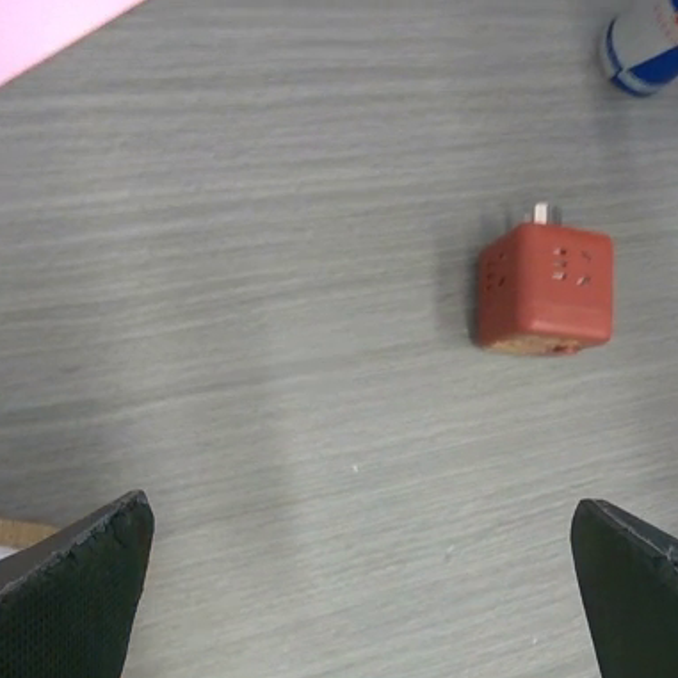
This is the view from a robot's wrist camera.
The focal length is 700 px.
What is the forward (approach-axis) distance from the jaw tips to the can? Report lengths in centimetres. around 32.7 cm
Is the can located on the left relative to the gripper in this image? (Y/N) N
